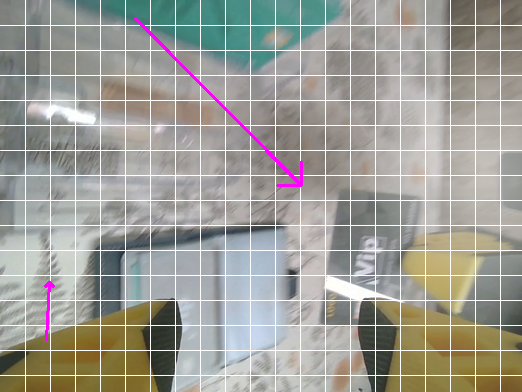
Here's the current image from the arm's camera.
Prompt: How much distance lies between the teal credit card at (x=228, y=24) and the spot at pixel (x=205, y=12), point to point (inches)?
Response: 0.4

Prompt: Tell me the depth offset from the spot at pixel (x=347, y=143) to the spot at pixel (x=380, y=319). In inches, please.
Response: -11.2

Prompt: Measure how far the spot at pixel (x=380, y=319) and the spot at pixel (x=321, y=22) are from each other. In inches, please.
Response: 4.5

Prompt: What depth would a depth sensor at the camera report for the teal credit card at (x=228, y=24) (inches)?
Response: 4.8

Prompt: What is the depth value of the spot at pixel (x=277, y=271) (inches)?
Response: 10.4

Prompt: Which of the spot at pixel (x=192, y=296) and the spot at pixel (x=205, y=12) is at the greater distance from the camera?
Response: spot at pixel (x=192, y=296)

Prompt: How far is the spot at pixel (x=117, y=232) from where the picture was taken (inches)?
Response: 7.1

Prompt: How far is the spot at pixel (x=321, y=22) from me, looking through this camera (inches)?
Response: 5.1

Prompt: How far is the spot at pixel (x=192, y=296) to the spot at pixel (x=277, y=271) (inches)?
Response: 3.2

